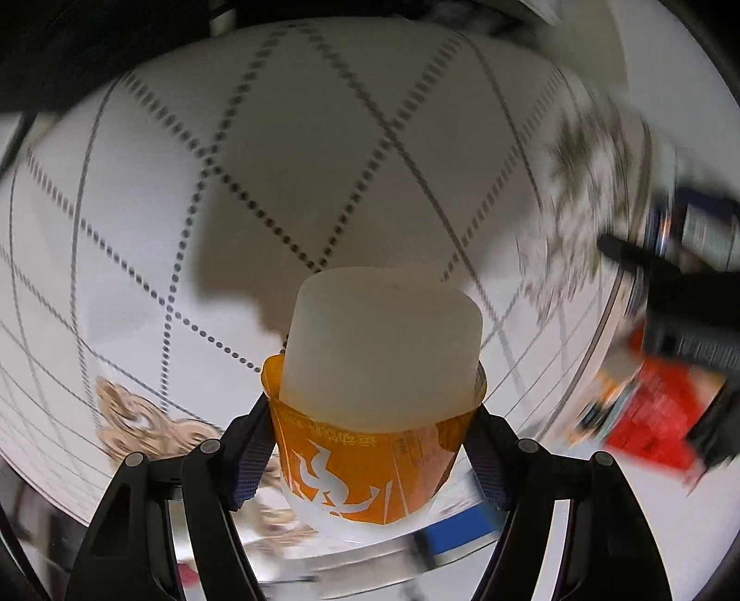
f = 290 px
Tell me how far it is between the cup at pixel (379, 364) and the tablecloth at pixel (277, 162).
83 mm
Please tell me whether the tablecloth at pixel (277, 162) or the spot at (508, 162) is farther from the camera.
The spot at (508, 162)
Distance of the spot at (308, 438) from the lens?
81 mm
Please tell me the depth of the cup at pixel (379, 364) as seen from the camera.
82 mm
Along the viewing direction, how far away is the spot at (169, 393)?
137 mm
